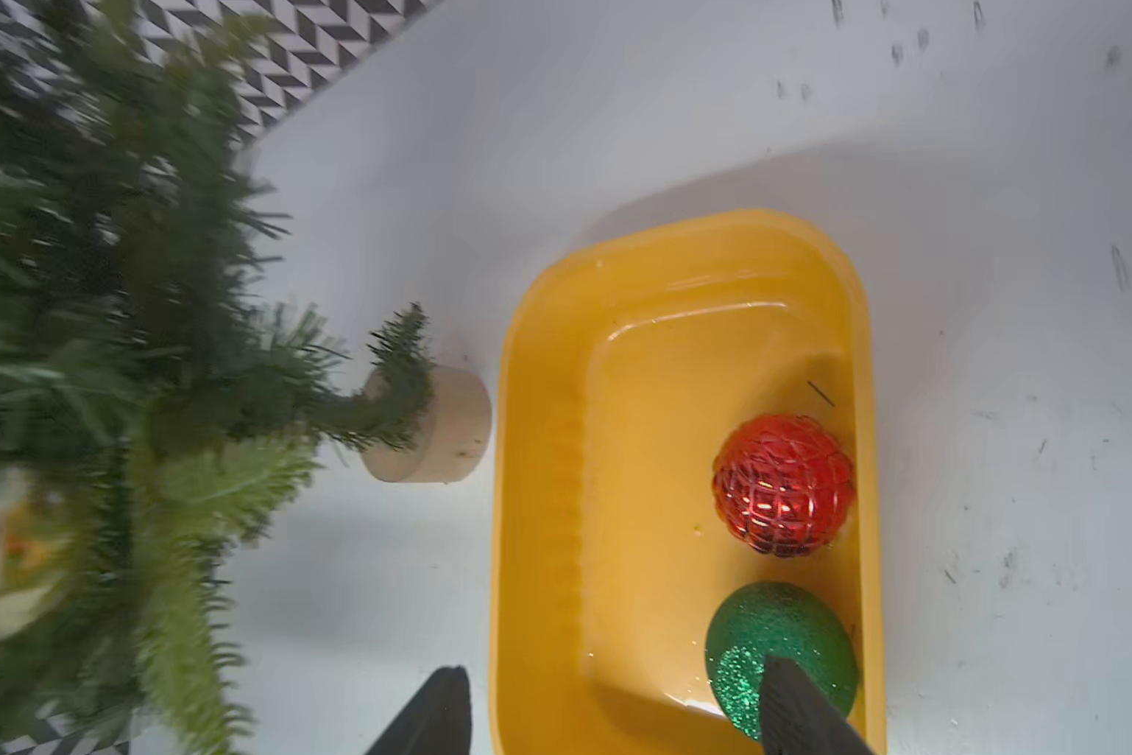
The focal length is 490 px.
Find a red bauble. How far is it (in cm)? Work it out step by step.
Position in the image: (784, 473)
Edge pixels: (744, 540), (822, 428)
Size in pixels = √((822 - 744)² + (540 - 428)²) = 136 px
Real size ≈ 5.1 cm
Depth = focal length · real size / size in pixels = 490 · 5.1 / 136 = 18.4 cm
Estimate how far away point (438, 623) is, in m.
0.319
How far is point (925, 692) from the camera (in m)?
0.196
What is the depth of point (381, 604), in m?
0.347
